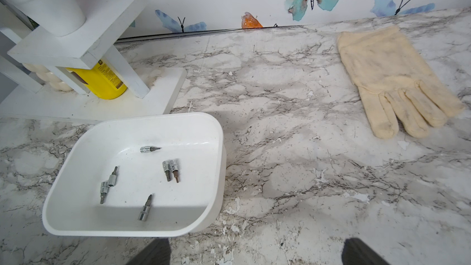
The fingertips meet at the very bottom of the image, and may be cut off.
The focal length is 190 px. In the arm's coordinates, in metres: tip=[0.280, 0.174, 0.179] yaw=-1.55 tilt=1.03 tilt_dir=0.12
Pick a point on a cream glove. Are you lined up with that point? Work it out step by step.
Cream glove: pixel (402, 89)
Going straight down, the gripper lands at: (273, 262)
Error right in the picture ≈ 0.229 m
Error up in the picture ≈ 0.235 m
Picture right, in the arm's axes = (cos(yaw), sin(yaw)) = (cos(-1.55), sin(-1.55)) = (0.021, -1.000)
Picture up, in the arm's axes = (-sin(yaw), cos(yaw)) = (1.000, 0.021)
Move = error right · picture right + error up · picture up = 0.229 · (0.021, -1.000) + 0.235 · (1.000, 0.021) = (0.240, -0.224) m
New position = tip + move = (0.280, 0.174) + (0.240, -0.224) = (0.520, -0.050) m
Distance to move = √(0.240² + (-0.224)²) = 0.328 m
Lined up (within 0.02 m)? 0.328 ≥ 0.02, so no
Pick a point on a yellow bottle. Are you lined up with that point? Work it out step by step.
Yellow bottle: pixel (99, 79)
Going straight down, the gripper lands at: (273, 262)
Error right in the picture ≈ -0.309 m
Error up in the picture ≈ 0.273 m
Picture right, in the arm's axes = (cos(yaw), sin(yaw)) = (cos(-1.55), sin(-1.55)) = (0.021, -1.000)
Picture up, in the arm's axes = (-sin(yaw), cos(yaw)) = (1.000, 0.021)
Move = error right · picture right + error up · picture up = -0.309 · (0.021, -1.000) + 0.273 · (1.000, 0.021) = (0.267, 0.315) m
New position = tip + move = (0.280, 0.174) + (0.267, 0.315) = (0.547, 0.489) m
Distance to move = √(0.267² + 0.315²) = 0.413 m
Lined up (within 0.02 m)? 0.413 ≥ 0.02, so no
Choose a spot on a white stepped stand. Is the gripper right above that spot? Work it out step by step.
White stepped stand: pixel (77, 49)
Going straight down, the gripper lands at: (273, 262)
Error right in the picture ≈ -0.228 m
Error up in the picture ≈ 0.210 m
Picture right, in the arm's axes = (cos(yaw), sin(yaw)) = (cos(-1.55), sin(-1.55)) = (0.021, -1.000)
Picture up, in the arm's axes = (-sin(yaw), cos(yaw)) = (1.000, 0.021)
Move = error right · picture right + error up · picture up = -0.228 · (0.021, -1.000) + 0.210 · (1.000, 0.021) = (0.205, 0.232) m
New position = tip + move = (0.280, 0.174) + (0.205, 0.232) = (0.485, 0.406) m
Distance to move = √(0.205² + 0.232²) = 0.310 m
Lined up (within 0.02 m)? 0.310 ≥ 0.02, so no
